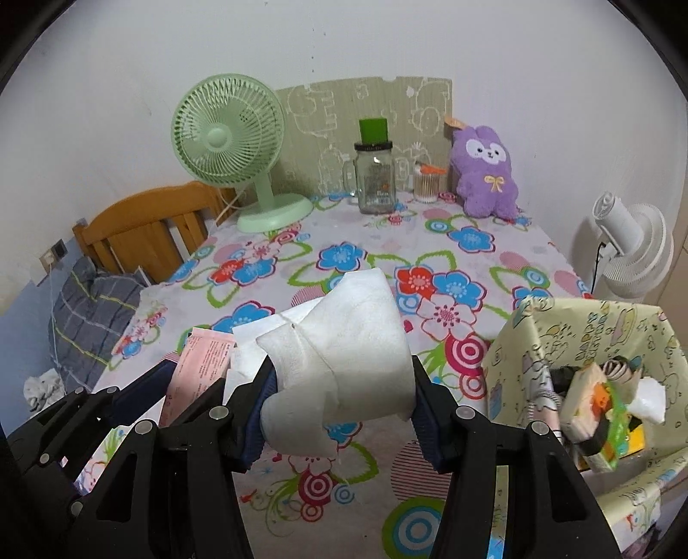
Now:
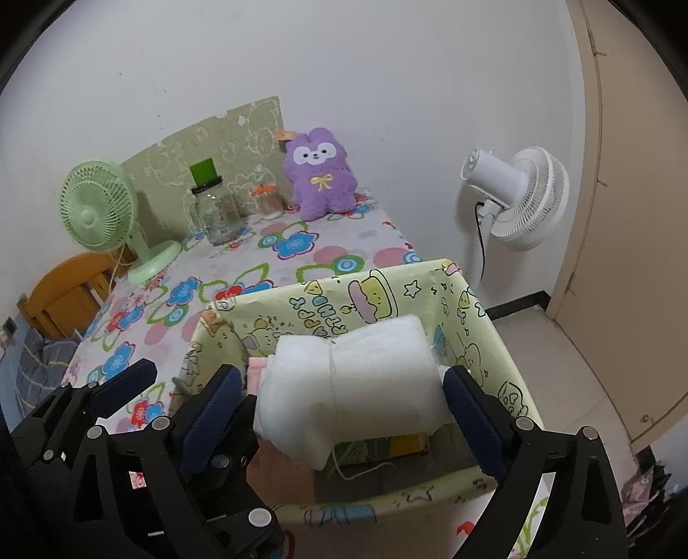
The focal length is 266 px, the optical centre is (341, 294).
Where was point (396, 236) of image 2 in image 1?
[563, 260]
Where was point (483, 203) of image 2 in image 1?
[605, 245]
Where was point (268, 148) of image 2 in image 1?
[432, 129]
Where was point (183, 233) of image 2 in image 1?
[310, 190]
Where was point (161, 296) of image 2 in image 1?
[304, 255]
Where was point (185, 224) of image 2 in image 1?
[314, 181]
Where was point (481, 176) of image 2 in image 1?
[612, 220]
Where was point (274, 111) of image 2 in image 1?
[445, 94]
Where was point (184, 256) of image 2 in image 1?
[321, 215]
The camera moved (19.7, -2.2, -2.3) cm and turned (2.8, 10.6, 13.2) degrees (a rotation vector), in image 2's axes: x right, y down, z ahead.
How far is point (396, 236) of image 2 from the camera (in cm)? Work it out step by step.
Same point in image 1: (563, 260)
Lens distortion: too large to triangulate
Estimated depth ≈ 41.7 cm
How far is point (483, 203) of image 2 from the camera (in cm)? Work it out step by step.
Same point in image 1: (605, 245)
Lens distortion: too large to triangulate
Estimated depth ≈ 56.1 cm
